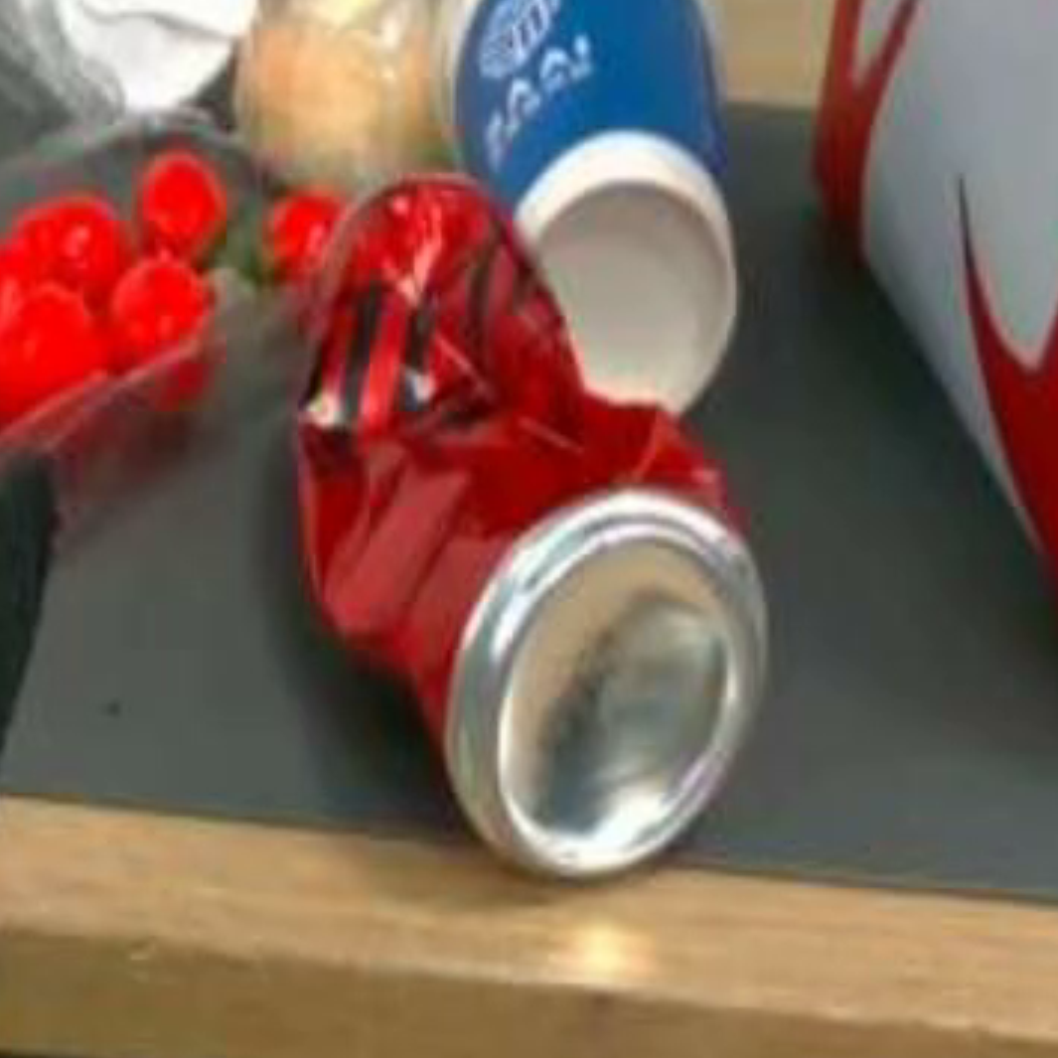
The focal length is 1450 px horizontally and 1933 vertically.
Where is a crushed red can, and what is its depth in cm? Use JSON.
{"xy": [529, 549], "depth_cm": 22.5}
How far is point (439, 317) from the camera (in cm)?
31.5
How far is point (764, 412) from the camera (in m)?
0.39
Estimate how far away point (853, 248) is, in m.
0.49
